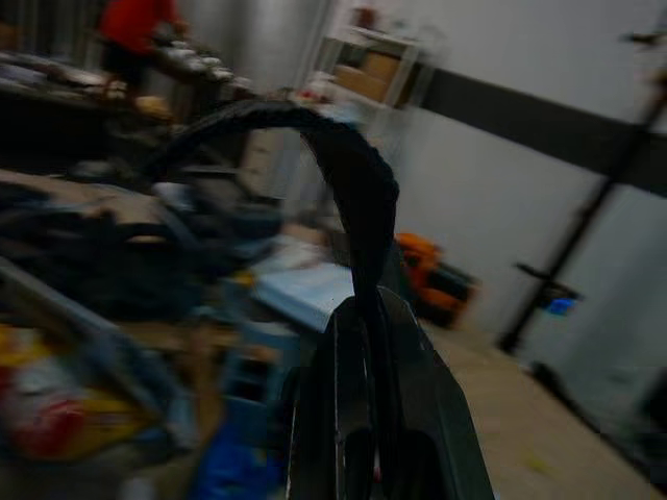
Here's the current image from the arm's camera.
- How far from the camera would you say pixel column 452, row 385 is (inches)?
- 2.9 inches.
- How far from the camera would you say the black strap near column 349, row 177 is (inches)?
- 2.9 inches.
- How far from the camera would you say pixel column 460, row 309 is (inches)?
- 24.5 inches.
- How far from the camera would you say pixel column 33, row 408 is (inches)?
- 9.8 inches.
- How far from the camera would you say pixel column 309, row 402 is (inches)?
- 2.8 inches.
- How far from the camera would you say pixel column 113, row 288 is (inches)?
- 13.8 inches.
